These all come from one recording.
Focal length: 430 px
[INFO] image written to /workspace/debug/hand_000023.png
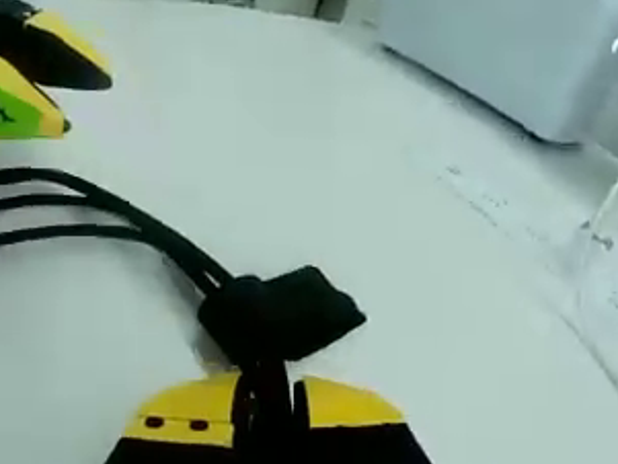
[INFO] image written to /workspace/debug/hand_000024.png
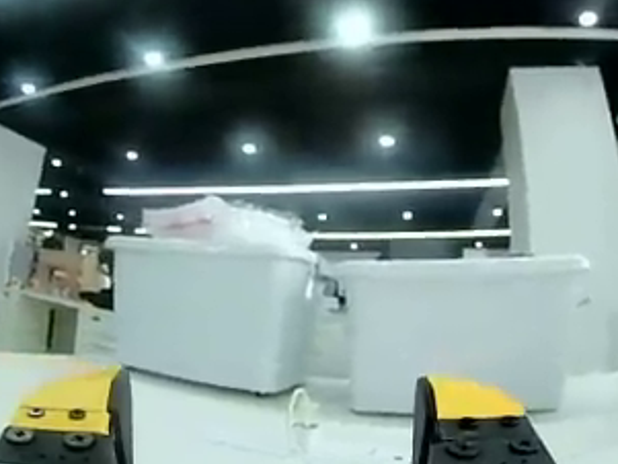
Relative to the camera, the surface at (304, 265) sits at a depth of 31.5 in.
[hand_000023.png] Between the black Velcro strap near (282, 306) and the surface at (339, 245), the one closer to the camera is the black Velcro strap near (282, 306).
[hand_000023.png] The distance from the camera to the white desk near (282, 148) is 10.7 in.
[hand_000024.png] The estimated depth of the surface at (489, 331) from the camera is 23.5 in.
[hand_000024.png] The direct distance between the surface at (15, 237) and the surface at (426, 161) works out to 193.3 in.
